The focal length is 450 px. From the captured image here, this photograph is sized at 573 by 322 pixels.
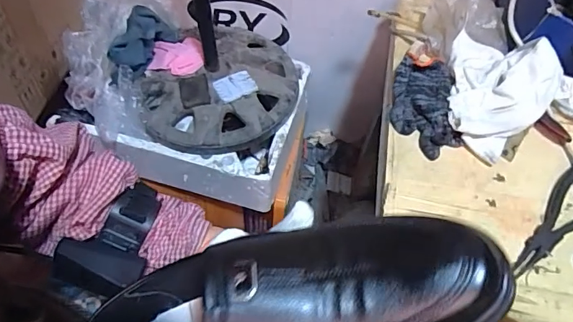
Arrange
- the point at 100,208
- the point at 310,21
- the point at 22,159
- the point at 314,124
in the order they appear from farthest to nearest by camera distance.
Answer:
1. the point at 314,124
2. the point at 310,21
3. the point at 100,208
4. the point at 22,159

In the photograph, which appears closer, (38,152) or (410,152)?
(38,152)

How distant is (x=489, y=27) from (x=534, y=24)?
0.07 meters

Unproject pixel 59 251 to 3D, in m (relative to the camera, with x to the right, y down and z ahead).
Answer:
(-0.174, 0.070, 0.340)

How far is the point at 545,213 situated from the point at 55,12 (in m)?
0.79

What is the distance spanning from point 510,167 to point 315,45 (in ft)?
1.56

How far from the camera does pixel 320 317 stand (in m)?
0.26

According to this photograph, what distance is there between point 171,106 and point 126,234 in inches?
17.04

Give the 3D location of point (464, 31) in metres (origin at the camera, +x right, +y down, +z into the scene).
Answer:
(0.254, -0.185, 0.656)

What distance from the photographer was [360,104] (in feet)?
3.36

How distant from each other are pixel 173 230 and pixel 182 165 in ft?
1.23

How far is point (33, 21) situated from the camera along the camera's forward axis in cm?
70.5

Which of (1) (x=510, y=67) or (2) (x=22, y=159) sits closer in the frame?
(2) (x=22, y=159)

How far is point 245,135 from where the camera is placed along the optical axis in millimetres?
742

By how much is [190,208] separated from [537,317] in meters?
0.37

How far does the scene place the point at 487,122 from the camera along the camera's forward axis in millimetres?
580

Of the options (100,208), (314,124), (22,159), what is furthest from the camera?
(314,124)

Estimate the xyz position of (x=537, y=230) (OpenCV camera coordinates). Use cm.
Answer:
(28.6, 8.0, 52.8)

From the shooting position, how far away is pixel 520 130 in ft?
1.90

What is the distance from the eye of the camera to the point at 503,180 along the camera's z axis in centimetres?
56.5

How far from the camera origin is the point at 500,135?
22.69 inches

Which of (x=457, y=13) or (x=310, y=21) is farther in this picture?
(x=310, y=21)

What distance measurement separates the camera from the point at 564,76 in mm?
612
